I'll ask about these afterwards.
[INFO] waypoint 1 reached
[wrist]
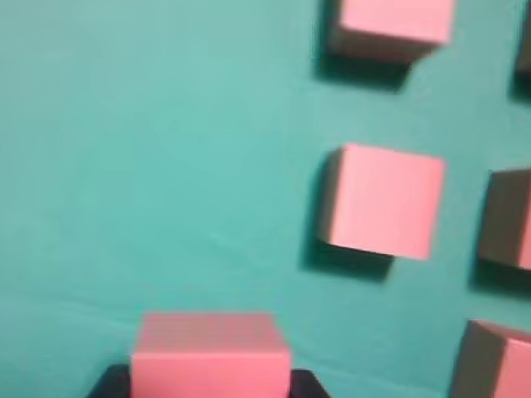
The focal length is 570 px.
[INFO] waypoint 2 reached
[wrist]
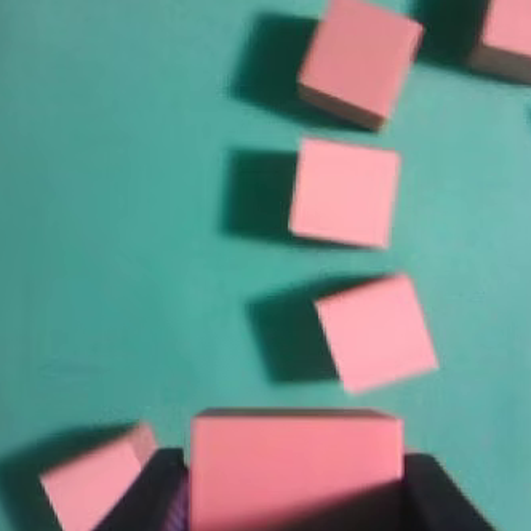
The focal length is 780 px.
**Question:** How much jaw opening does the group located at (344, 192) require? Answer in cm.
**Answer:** About 3.1 cm.

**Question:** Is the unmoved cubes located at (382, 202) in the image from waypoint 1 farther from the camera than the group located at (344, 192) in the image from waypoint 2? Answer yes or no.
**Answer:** No.

